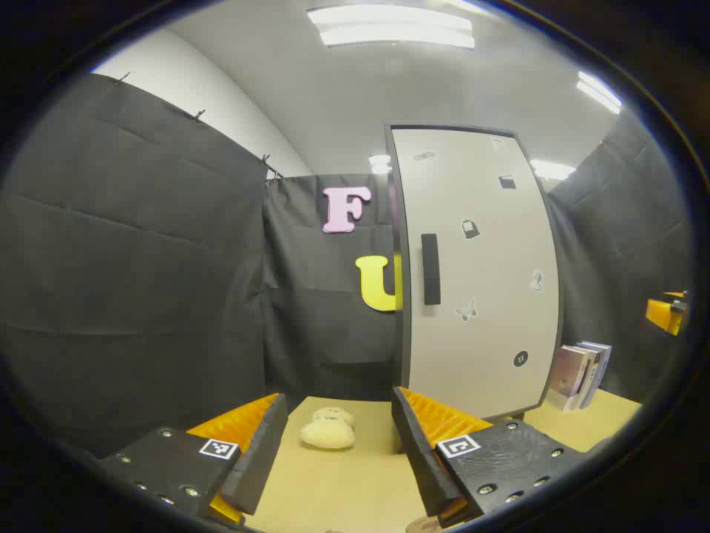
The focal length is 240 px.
camera-to-surface at <378, 148> distance	279 cm.
the dark vertical handle located at <430, 269> depth (from camera)	44 cm.
the tall pale cabinet located at <479, 275> camera range	44 cm.
depth to the surface at <279, 386>	107 cm.
depth of the cream plush toy located at <328, 430>	48 cm.
true distance the dark vertical handle located at <430, 269> to the tall pale cabinet located at <479, 275>	11 cm.
